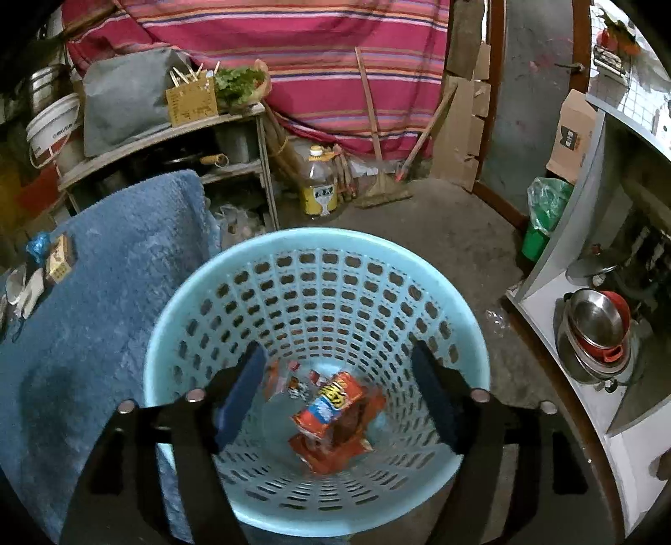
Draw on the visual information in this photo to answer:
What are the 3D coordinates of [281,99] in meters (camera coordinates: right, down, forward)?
(-0.244, -0.781, 0.938)

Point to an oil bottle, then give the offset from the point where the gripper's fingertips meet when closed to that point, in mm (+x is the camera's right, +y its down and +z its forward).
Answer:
(318,189), offset (-74, -385, 879)

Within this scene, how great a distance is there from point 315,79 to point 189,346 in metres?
1.195

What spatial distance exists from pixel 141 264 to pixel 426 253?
0.968m

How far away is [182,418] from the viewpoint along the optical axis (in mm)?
58

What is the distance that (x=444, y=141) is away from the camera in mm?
1292

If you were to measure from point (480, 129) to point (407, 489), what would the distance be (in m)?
1.568

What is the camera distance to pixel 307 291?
0.289m

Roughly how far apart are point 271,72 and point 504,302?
132.7cm

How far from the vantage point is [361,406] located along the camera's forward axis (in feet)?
0.990

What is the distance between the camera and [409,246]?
1.028 m

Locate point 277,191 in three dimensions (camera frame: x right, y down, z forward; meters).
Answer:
(-0.274, -0.389, 1.134)

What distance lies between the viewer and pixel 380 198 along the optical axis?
1225 millimetres

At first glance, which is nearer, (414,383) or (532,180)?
(414,383)

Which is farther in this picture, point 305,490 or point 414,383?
point 414,383

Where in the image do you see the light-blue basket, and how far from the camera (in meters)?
(318, 237), 0.246 meters

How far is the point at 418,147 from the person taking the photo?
1.244 metres

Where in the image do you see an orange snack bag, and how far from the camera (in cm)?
[331, 403], 28.6 cm

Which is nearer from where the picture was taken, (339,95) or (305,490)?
(305,490)

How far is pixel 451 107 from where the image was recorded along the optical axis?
115.2cm
